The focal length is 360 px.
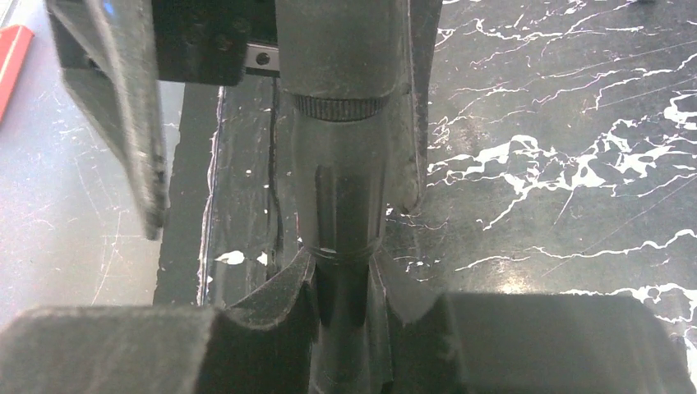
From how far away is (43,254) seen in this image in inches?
15.99

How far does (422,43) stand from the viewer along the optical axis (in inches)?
4.71

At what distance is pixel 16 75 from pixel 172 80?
2.191 feet

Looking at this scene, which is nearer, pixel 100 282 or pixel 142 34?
pixel 142 34

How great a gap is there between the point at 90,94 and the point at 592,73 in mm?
357

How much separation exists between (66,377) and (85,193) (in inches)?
19.34

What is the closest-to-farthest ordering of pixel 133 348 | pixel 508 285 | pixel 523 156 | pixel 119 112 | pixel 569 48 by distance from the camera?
pixel 133 348 < pixel 119 112 < pixel 508 285 < pixel 523 156 < pixel 569 48

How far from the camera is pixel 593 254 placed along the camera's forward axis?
0.822 ft

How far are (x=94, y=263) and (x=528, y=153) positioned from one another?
1.451ft

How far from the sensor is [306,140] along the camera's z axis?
0.077 metres

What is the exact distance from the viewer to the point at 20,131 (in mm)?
518

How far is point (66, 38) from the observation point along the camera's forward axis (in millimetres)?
113

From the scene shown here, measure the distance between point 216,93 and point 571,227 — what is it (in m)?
0.392

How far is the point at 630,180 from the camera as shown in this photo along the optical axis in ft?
0.861

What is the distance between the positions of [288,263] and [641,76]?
0.336 m

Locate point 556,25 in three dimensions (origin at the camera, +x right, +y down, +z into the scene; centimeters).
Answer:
(19.5, -16.5, 33.1)

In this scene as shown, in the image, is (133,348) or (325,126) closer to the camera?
(133,348)

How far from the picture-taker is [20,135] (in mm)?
515

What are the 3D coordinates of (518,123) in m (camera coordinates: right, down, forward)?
(0.145, -0.066, 0.305)

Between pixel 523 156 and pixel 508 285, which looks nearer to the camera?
pixel 508 285

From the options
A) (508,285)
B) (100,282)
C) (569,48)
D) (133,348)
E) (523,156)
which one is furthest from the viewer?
(100,282)

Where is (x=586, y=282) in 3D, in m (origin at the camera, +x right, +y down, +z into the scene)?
(0.165, 0.057, 0.246)

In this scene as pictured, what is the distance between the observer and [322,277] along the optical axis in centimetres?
10.3
